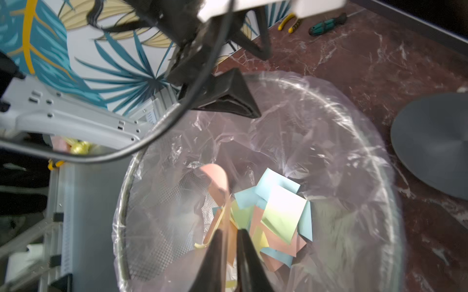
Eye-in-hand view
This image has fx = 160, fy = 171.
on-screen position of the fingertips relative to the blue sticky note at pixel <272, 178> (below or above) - Below.
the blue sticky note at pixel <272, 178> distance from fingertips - 220 millimetres.
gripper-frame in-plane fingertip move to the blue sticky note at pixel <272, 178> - Right by 75 millimetres; down by 101 millimetres.
